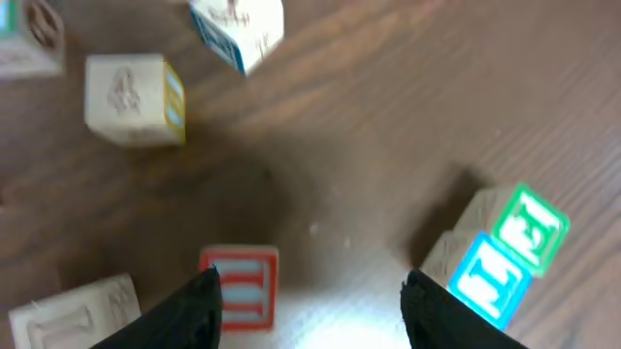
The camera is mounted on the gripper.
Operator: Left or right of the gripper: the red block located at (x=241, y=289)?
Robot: left
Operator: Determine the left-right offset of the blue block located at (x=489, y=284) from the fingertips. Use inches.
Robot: right by 3
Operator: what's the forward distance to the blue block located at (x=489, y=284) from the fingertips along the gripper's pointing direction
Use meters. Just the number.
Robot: 0.03
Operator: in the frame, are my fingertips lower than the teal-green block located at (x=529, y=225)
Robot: yes
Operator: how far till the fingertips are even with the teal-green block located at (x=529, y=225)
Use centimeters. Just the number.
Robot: 4
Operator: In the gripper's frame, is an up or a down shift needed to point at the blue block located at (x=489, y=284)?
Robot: down
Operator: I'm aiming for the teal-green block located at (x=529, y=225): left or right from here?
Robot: right
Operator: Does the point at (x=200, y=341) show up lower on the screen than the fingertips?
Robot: yes
